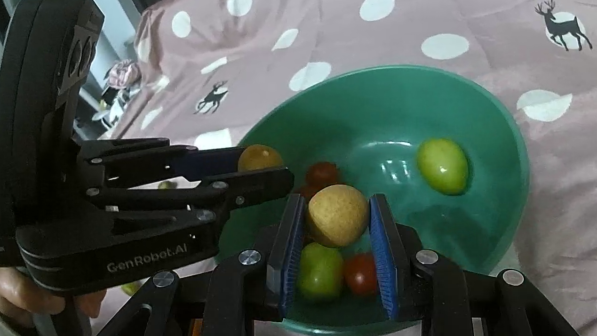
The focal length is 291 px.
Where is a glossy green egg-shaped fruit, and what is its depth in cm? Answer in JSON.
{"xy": [443, 166], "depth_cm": 20.3}
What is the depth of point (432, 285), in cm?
6.4
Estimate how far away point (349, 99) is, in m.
0.259
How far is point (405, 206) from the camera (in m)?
0.222
